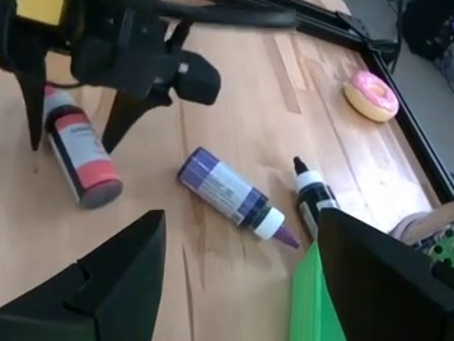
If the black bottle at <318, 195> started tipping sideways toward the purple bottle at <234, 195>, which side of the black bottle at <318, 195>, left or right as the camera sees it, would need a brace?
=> left
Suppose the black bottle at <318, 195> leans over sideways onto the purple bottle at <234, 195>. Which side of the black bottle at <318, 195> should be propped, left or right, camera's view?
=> left
